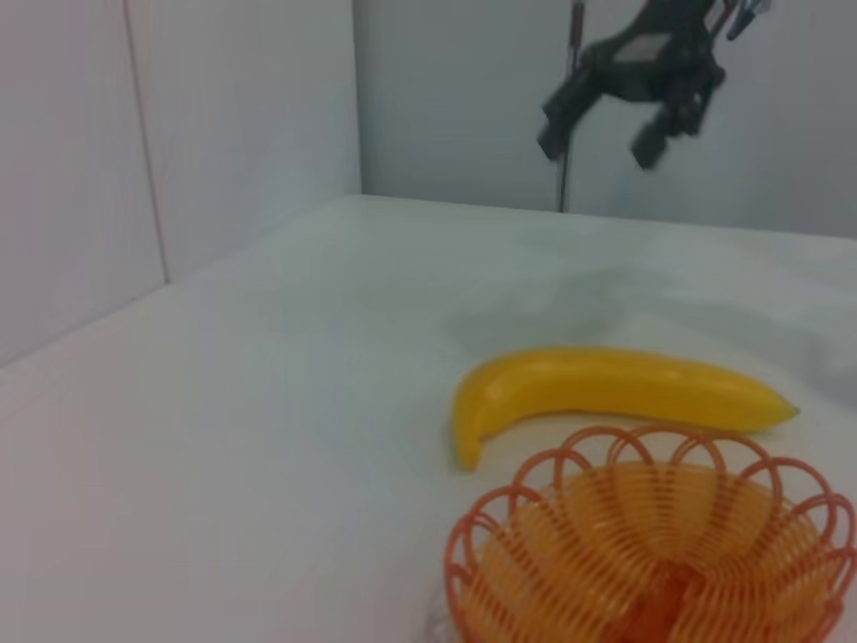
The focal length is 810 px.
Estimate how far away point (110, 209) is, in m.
0.620
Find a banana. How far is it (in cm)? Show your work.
Location: (516, 387)
Edges: (454, 416), (749, 376)
Size in pixels = sqrt((749 - 454)**2 + (416 - 376)**2) = 298 px
Physical size ~ 16.7 cm
Depth = focal length * physical size / size in pixels = 810 * 16.7 / 298 = 45.4 cm
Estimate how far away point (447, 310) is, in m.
0.632
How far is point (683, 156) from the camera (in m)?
0.857
